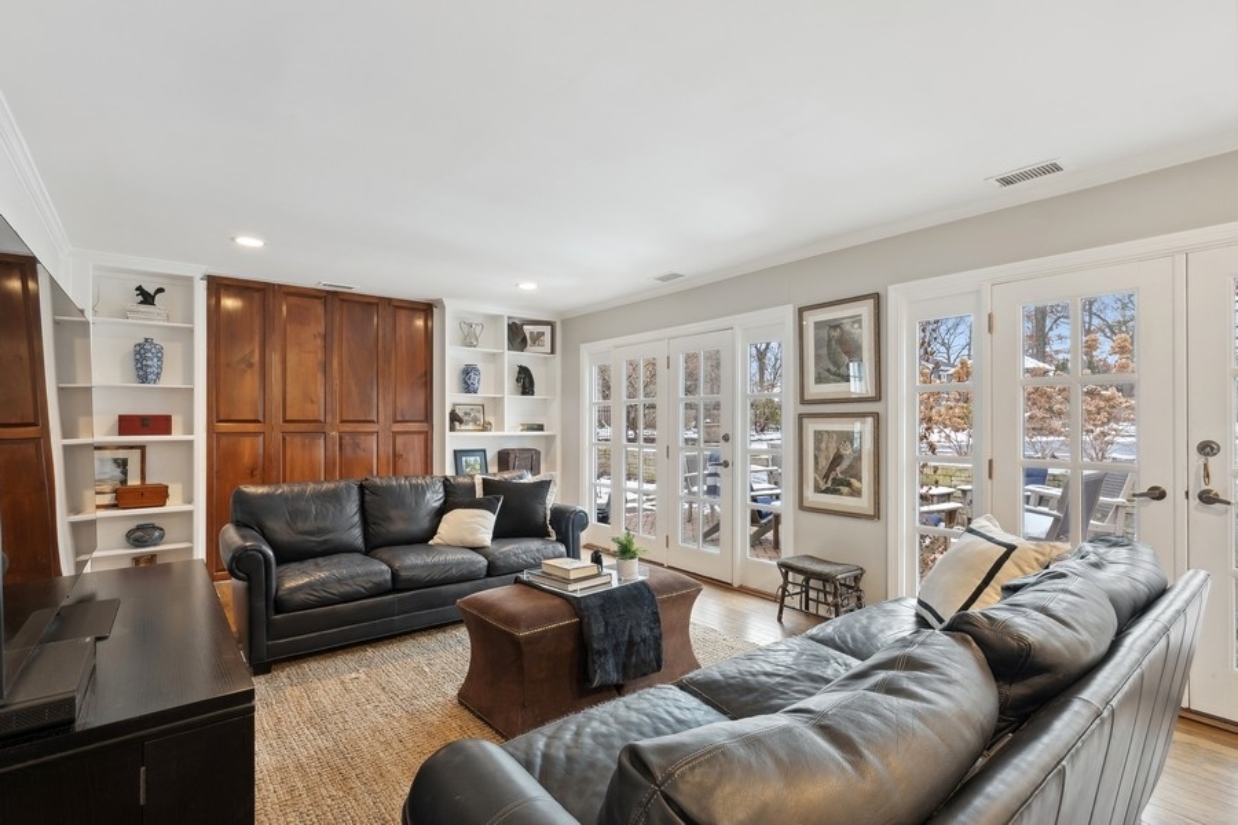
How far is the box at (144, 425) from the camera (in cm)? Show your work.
Edge pixels: (117, 425), (172, 425)
Physical span ≈ 40.7 cm
Span in pixels = 172 − 117 = 55 px
Focal length ≈ 550 px
Depth = focal length × physical span / span in pixels = 550 × 40.7 / 55 = 407.0 cm
